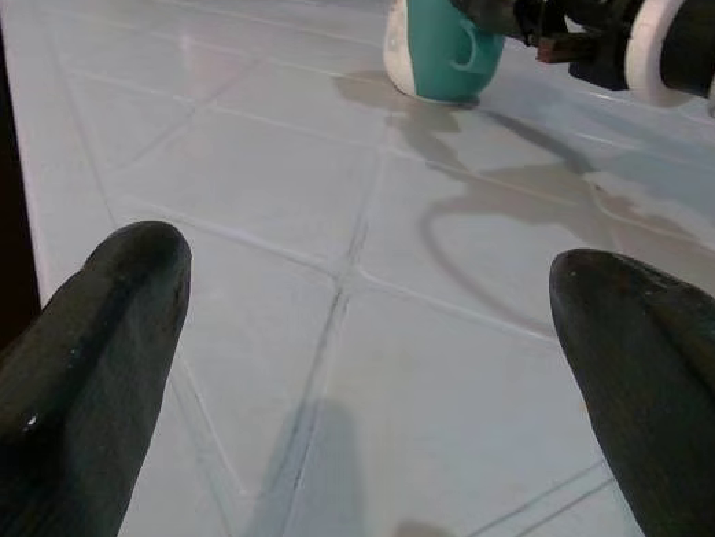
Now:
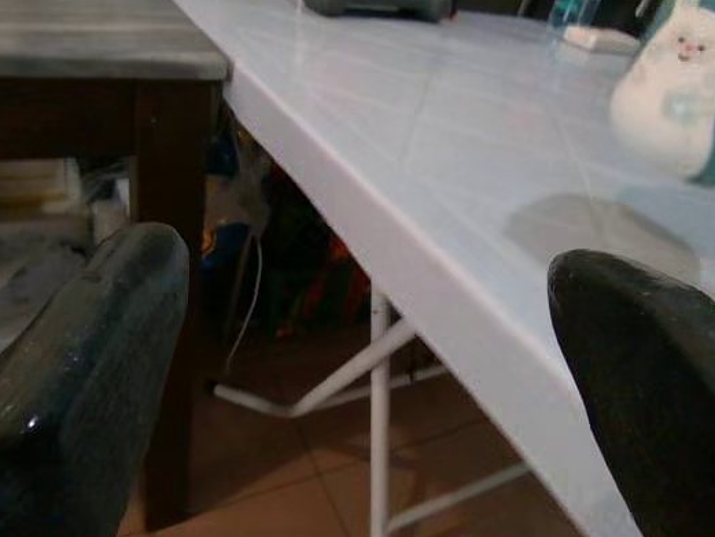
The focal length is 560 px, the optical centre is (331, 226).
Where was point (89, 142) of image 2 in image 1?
out of view
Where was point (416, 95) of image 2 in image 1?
[228, 77]
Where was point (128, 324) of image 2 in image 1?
on the gripper
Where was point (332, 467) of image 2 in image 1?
hidden
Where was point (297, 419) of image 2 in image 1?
hidden
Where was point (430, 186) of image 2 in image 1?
[150, 202]
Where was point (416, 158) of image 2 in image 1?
[160, 163]
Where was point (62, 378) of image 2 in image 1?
on the gripper
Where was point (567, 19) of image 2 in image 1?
out of view
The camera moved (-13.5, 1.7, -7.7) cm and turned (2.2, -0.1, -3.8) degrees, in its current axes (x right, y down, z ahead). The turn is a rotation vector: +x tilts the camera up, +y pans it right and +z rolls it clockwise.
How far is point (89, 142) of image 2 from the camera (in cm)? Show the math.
Match in image 1: out of view, so can't triangulate
Depth by eye: about 45.8 cm
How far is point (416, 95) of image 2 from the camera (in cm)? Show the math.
Match in image 1: (228, 77)
Lens distortion: small
Corrected for the turn = (228, 77) rotated by (-2.2, 0.1, 3.8) degrees = (239, 93)
Parallax in x = 239 - 416 = -177 px
Pixels from centre = 239 - 331 = -92 px
Depth = (focal length * move right - pixels from centre * move ahead) / parallax = (560 * (-13.5) - (-92) * (-7.7)) / (-177) = (-7560 - 708.4) / (-177) = -8268.4 / (-177) = 46.7 cm
